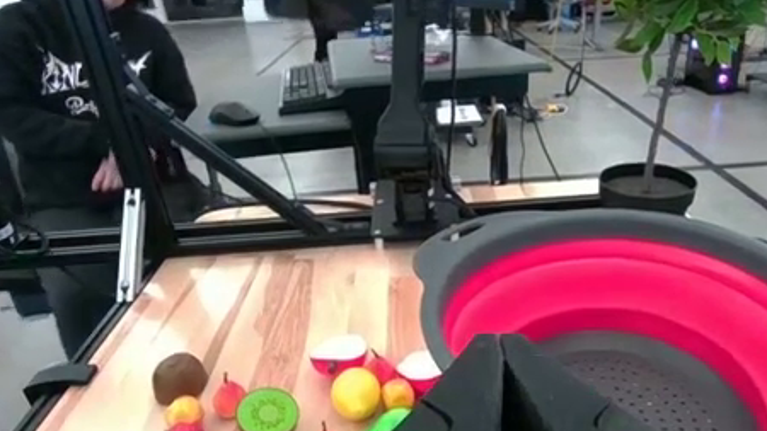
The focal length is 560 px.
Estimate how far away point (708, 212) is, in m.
2.678
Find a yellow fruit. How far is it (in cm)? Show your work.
Pixel: (357, 392)
Endpoints: (355, 368), (355, 419)
Apparent span = 419 - 368 = 51 px
Physical span ≈ 4.4 cm
Depth = focal length · physical span / apparent span = 560 · 4.4 / 51 = 48.3 cm
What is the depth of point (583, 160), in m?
3.327
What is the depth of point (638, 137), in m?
3.668
